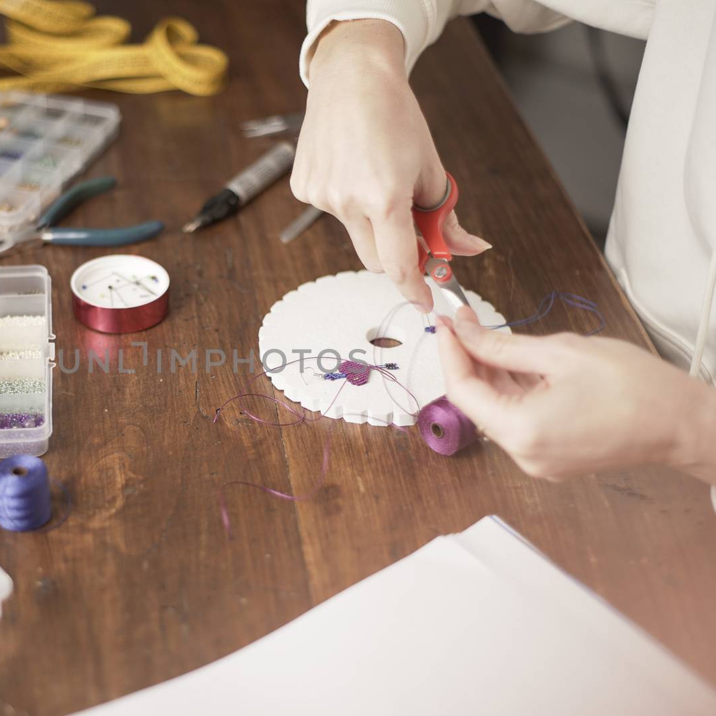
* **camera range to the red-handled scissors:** 31.2 inches
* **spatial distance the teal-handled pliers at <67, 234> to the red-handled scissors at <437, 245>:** 9.9 inches
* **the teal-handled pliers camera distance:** 35.3 inches
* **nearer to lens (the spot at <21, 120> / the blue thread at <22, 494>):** the blue thread at <22, 494>
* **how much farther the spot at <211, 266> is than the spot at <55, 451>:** 5.5 inches
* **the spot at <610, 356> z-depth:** 26.3 inches
